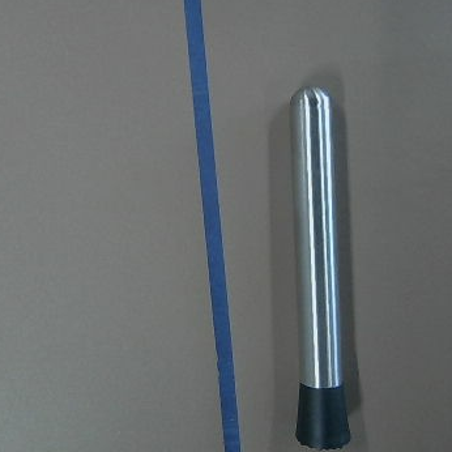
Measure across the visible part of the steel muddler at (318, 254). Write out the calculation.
Real span ≈ 21.3 cm
Edges: (316, 87), (322, 448)
Span in the image = √((322 − 316)² + (448 − 87)²) = 361 px
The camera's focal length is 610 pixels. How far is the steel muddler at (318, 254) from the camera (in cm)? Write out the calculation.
Depth = focal length × real span / span in the image = 610 × 21.3 / 361 = 36.0 cm
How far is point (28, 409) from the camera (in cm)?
36.7
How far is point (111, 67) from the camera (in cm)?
35.4
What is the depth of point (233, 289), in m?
0.367
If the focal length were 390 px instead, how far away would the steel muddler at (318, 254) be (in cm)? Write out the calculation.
Depth = focal length × real span / span in the image = 390 × 21.3 / 361 = 23.0 cm
